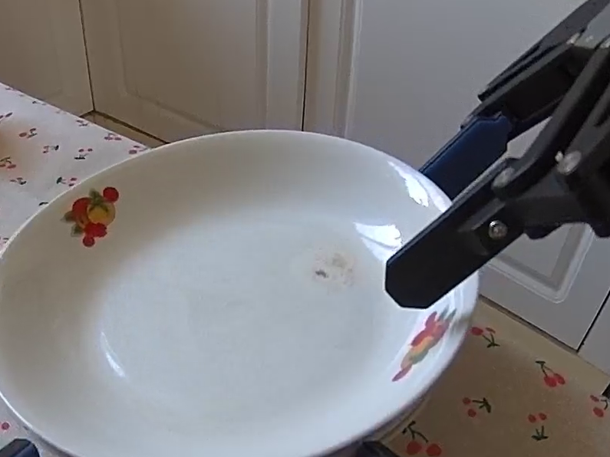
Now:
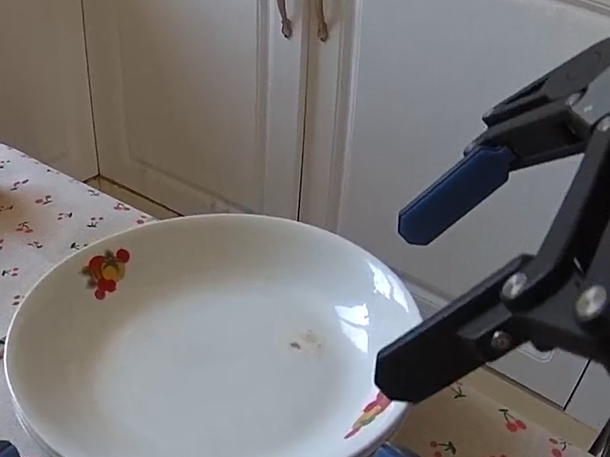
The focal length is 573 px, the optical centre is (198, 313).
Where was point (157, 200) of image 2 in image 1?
[155, 134]
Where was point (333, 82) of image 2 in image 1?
[336, 9]
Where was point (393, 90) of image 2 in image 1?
[400, 18]
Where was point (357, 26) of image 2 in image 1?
out of view
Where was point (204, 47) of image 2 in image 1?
out of view
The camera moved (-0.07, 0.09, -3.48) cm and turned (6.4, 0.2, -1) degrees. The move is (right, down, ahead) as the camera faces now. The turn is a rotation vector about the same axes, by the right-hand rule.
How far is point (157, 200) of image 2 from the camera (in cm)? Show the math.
In image 1: (155, 134)
Lens distortion: too large to triangulate
Depth ≈ 133.4 cm
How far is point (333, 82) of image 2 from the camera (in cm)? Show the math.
In image 1: (336, 9)
Lens distortion: too large to triangulate
Depth ≈ 84.4 cm
